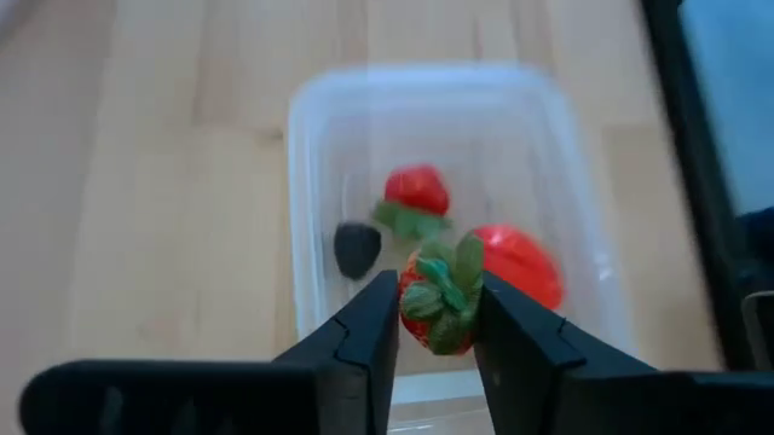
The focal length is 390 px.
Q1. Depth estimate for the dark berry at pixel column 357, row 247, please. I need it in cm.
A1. Approximately 18.7 centimetres.

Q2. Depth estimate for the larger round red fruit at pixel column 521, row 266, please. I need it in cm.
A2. Approximately 16.1 centimetres.

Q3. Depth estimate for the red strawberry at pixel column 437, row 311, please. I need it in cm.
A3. Approximately 9.1 centimetres.

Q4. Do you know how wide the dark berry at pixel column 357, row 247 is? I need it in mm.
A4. Approximately 22 millimetres.

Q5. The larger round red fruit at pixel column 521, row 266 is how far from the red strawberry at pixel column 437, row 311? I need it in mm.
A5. Approximately 82 millimetres.

